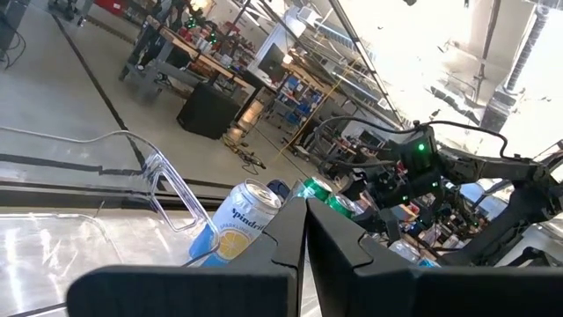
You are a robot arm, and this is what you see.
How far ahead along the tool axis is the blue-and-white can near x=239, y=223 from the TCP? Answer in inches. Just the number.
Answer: 7.4
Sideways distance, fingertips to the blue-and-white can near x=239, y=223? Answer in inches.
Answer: left: 2.4
